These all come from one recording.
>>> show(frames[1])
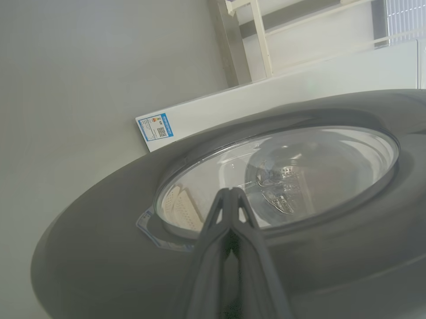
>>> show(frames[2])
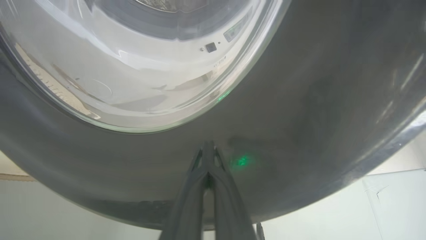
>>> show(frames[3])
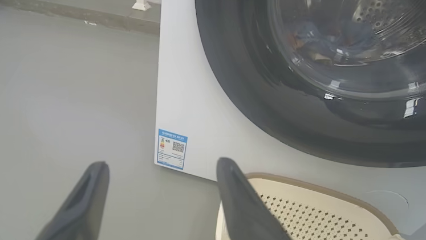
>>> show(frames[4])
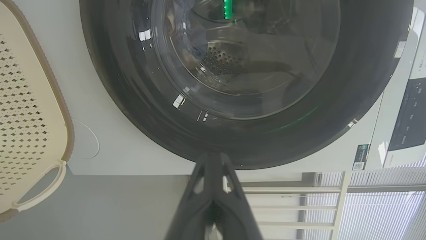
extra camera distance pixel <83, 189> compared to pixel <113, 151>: 128 millimetres
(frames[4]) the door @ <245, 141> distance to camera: 453 millimetres
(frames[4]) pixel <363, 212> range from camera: 727 millimetres
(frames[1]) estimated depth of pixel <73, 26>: 600 millimetres
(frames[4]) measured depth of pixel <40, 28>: 433 millimetres
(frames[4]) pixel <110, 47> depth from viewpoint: 394 millimetres
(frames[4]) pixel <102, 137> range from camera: 535 millimetres
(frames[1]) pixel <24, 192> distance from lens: 448 millimetres
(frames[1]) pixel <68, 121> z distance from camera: 547 millimetres
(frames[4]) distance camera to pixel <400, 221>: 724 millimetres
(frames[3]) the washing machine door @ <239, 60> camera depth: 437 millimetres
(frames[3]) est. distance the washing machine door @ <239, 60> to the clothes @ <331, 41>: 160 millimetres
